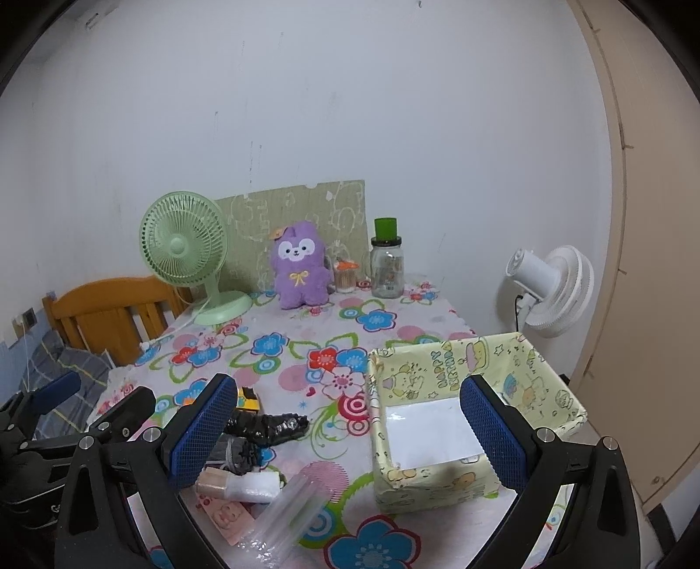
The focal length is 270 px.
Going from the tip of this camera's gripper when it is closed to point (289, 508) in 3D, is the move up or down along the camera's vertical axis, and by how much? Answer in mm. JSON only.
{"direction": "down", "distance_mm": 157}

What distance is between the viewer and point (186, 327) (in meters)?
0.594

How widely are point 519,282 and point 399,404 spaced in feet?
1.860

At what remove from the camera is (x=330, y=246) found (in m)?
0.739

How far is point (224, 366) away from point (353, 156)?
1.933ft

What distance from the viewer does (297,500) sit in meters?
0.200

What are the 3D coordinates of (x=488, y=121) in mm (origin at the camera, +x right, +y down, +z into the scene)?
(424, -538, 598)

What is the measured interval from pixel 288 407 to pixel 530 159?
3.139 feet

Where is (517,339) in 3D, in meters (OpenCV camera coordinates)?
(0.212, 0.050, 0.287)

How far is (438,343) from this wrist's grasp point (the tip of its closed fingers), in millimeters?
192

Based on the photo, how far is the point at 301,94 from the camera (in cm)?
55.8

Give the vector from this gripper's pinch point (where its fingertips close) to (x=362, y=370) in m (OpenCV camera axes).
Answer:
(0.022, 0.075, 0.286)

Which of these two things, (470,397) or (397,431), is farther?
(397,431)

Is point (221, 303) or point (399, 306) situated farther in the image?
point (221, 303)

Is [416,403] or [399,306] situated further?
[399,306]

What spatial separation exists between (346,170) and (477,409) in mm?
687

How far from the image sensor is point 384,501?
0.578 ft

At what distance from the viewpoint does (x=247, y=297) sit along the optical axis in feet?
2.257

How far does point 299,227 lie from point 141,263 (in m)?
0.559

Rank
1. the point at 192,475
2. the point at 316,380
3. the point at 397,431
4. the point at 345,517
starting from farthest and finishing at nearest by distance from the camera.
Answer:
the point at 316,380 > the point at 397,431 > the point at 345,517 > the point at 192,475

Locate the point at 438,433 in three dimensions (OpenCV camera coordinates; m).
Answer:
(0.108, 0.160, 0.282)

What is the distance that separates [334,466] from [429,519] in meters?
0.122

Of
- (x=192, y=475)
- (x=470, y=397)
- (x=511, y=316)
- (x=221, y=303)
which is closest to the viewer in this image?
(x=192, y=475)

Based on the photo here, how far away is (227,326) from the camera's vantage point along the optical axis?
0.587 meters

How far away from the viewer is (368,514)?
0.665ft

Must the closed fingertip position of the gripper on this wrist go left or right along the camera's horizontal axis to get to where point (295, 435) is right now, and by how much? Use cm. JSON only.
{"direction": "left", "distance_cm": 6.4}

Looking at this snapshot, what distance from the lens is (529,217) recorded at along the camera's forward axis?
2.370 ft
